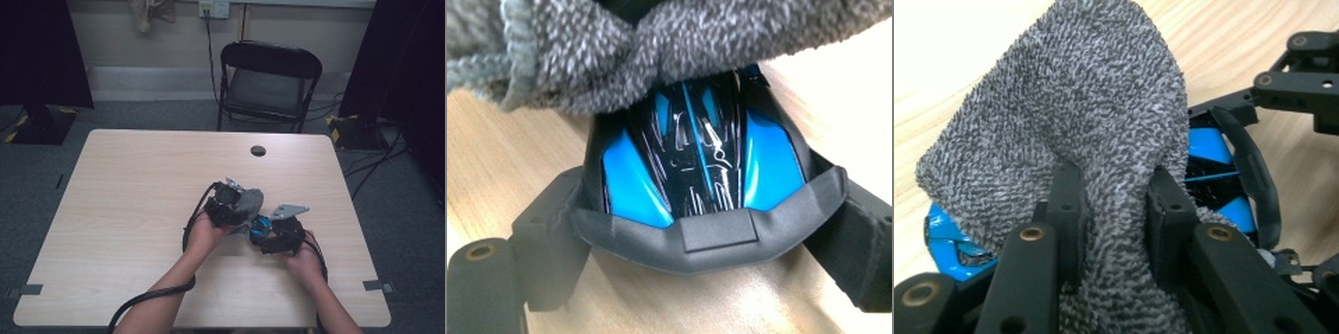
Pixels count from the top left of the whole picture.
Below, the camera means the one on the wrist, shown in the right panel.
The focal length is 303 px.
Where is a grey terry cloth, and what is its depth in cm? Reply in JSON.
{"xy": [1076, 105], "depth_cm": 9.5}
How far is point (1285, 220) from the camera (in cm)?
16.7
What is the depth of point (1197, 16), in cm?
22.4
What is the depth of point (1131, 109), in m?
0.09
